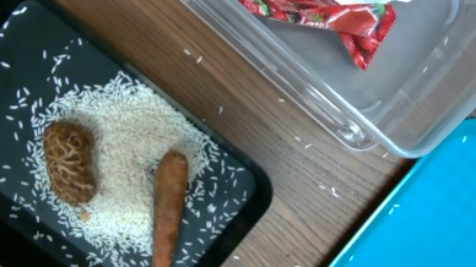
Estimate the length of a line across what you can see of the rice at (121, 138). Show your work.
Actual span ≈ 13.5 cm
Endpoints: (66, 222), (153, 91)
Apparent span = √((153 − 66)² + (222 − 91)²) = 157 px
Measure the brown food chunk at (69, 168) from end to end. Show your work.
Actual span ≈ 6.7 cm
Endpoints: (67, 122), (71, 205)
Apparent span = √((71 − 67)² + (205 − 122)²) = 83 px
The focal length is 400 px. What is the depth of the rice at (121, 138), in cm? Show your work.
Distance from the camera = focal length × actual span ÷ apparent span = 400 × 13.5 ÷ 157 = 34.4 cm
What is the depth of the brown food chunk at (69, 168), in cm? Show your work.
Distance from the camera = focal length × actual span ÷ apparent span = 400 × 6.7 ÷ 83 = 32.3 cm
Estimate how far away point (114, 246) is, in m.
0.348
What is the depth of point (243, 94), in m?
0.344
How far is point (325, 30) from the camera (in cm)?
33.9
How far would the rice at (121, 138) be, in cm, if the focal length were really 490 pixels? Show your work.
Distance from the camera = focal length × actual span ÷ apparent span = 490 × 13.5 ÷ 157 = 42.1 cm
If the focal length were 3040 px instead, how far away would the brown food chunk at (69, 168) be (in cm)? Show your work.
Distance from the camera = focal length × actual span ÷ apparent span = 3040 × 6.7 ÷ 83 = 245.4 cm
